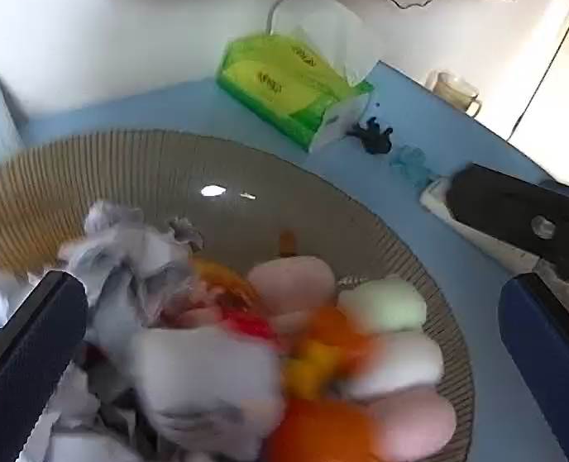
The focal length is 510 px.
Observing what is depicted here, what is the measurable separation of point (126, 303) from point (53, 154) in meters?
0.113

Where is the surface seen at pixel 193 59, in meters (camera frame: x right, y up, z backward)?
(-0.089, 0.164, -0.469)

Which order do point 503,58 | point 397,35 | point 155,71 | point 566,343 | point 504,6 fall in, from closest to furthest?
point 566,343 → point 155,71 → point 397,35 → point 504,6 → point 503,58

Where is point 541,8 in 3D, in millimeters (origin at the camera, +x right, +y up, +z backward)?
(799, 650, -1310)

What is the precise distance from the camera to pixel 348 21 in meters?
0.464

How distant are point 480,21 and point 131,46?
0.882 metres

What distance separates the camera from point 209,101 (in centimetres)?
48.5

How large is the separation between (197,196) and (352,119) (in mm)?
275

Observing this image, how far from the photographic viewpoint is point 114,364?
7.24 inches

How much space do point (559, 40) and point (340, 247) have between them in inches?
72.39

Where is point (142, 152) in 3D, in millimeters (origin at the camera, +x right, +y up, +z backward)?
(-82, 44, -283)

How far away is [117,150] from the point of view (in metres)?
0.276

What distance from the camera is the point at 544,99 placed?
1.800 meters

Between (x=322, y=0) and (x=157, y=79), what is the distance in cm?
18.3

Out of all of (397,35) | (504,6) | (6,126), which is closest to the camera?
(6,126)

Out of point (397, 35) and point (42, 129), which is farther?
point (397, 35)

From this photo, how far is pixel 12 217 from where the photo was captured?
8.97 inches

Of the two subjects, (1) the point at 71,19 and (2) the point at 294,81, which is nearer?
(1) the point at 71,19

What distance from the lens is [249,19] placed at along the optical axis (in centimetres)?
49.1

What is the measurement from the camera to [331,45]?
0.484m

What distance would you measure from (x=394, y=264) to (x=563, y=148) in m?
1.886

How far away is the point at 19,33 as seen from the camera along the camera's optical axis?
12.19 inches

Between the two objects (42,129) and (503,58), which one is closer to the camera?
(42,129)
